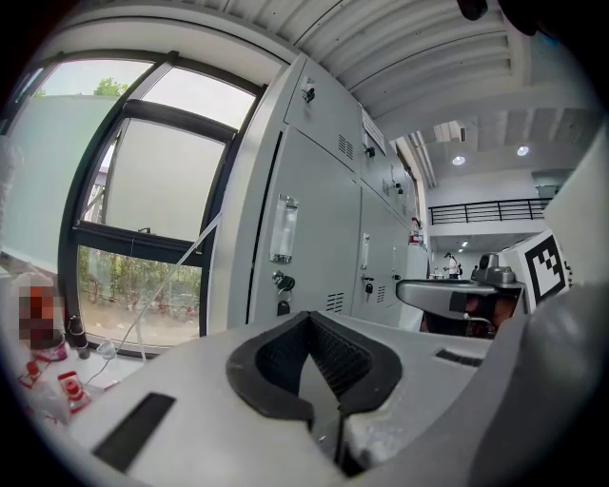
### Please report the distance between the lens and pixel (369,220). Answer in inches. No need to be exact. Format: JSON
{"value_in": 18}

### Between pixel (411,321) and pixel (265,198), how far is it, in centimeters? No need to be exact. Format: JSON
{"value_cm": 103}

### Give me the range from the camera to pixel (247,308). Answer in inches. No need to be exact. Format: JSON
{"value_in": 8}

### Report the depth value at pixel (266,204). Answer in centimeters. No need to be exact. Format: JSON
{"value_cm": 22}

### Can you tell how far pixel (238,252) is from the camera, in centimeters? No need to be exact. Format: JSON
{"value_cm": 20}

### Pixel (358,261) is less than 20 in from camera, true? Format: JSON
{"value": true}

